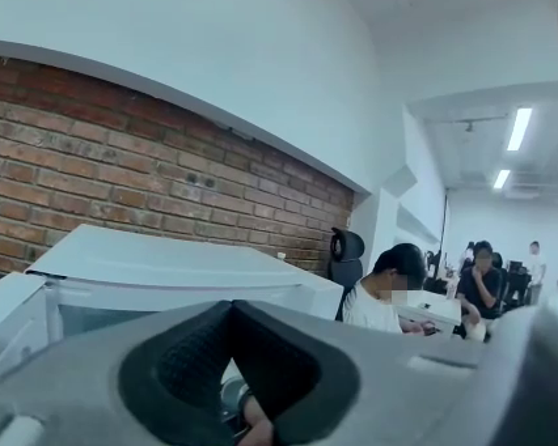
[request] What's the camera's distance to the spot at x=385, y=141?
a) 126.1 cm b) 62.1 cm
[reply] a) 126.1 cm
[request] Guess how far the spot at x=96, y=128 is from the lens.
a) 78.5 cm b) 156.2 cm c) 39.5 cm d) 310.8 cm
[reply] c) 39.5 cm
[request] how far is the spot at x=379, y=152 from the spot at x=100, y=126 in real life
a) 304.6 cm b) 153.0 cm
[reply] b) 153.0 cm
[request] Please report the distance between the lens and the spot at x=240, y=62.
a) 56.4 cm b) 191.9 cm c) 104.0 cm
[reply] a) 56.4 cm
